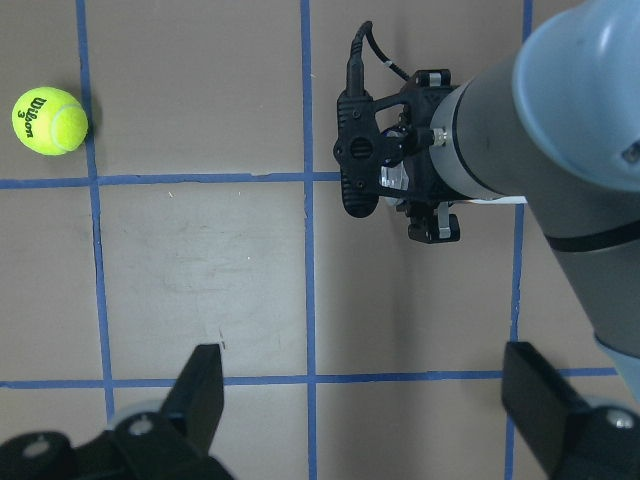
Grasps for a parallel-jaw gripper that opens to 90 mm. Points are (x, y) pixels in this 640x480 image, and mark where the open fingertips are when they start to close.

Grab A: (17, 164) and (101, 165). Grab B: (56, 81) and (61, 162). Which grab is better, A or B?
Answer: B

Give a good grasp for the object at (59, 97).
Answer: [[50, 164], [60, 79]]

